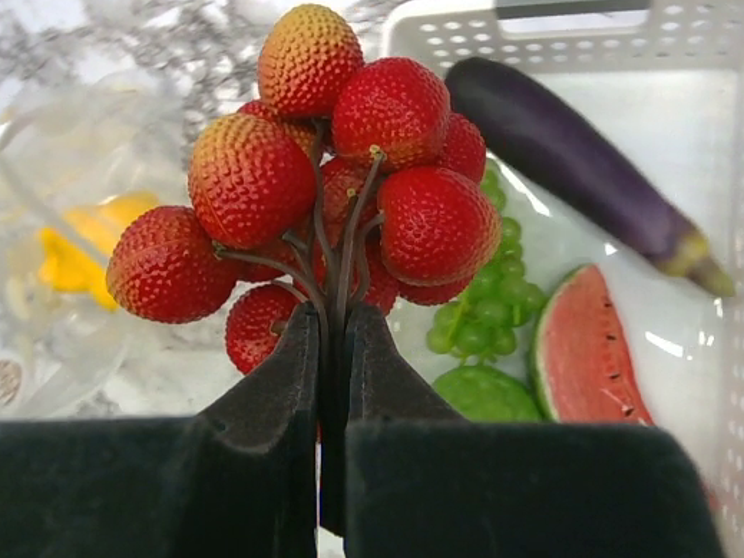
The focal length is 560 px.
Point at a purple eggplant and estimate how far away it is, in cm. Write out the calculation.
Location: (535, 132)
Edges: (449, 70), (716, 261)
Span in pixels = √((716 - 449)² + (261 - 70)²) = 328 px
True span ≈ 18.9 cm
Depth = focal length × true span / span in pixels = 560 × 18.9 / 328 = 32.3 cm
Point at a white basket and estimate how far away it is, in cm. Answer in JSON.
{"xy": [691, 85], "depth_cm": 34.1}
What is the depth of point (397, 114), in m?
0.17
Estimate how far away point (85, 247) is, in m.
0.39
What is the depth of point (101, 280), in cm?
40.2
